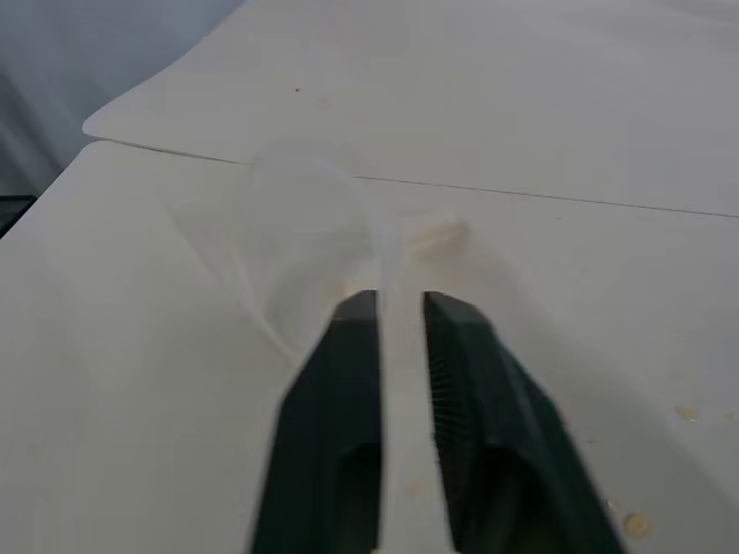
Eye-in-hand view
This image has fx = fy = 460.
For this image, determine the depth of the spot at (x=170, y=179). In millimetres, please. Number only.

231

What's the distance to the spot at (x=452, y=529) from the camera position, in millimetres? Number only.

68

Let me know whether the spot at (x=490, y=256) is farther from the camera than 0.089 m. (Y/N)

Y.

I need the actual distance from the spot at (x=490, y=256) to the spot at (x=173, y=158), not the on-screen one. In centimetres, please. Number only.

16.9

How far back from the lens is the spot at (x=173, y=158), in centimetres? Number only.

23.8

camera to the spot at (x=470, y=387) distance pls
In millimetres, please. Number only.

65

